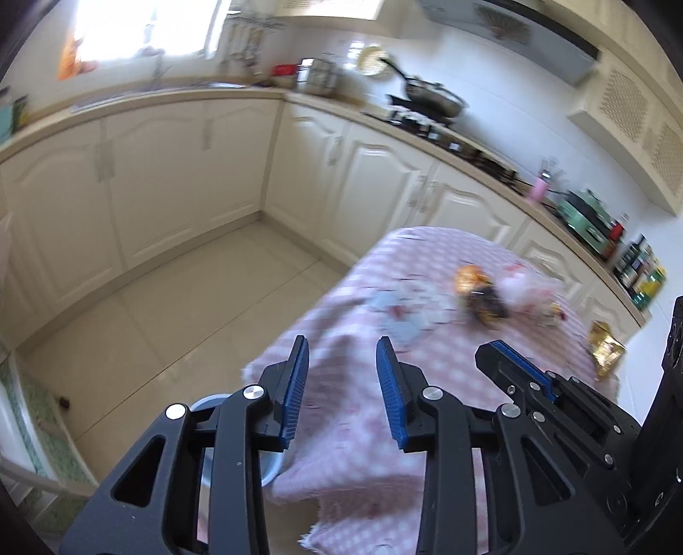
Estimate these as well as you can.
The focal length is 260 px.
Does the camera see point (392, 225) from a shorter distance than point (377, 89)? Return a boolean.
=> True
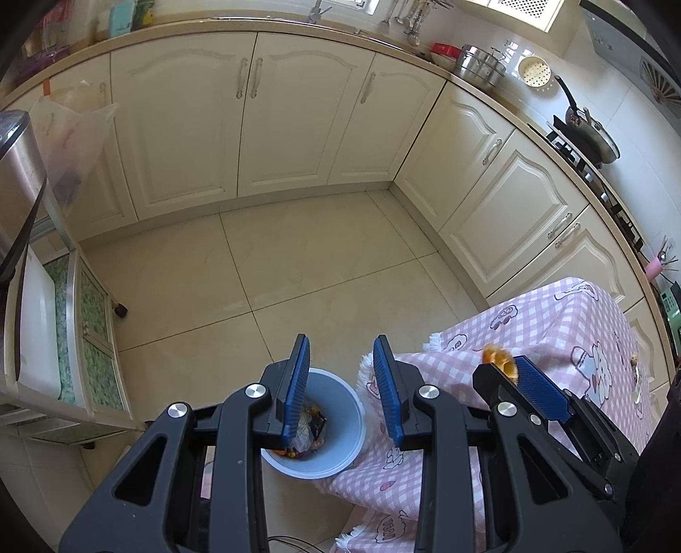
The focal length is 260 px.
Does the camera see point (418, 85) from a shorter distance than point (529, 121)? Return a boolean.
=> True
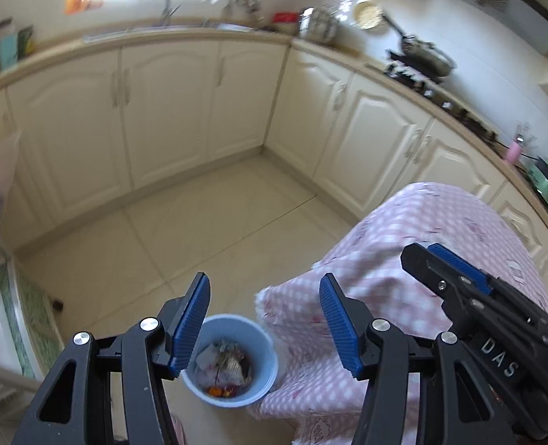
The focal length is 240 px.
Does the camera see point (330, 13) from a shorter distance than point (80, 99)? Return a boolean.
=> False
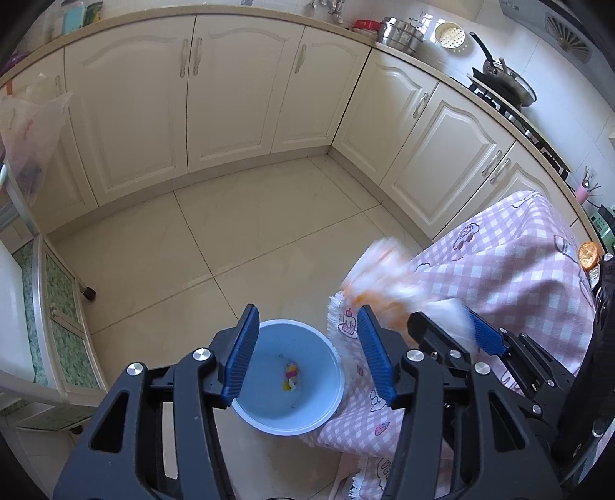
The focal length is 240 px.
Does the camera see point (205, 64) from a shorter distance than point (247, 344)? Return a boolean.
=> False
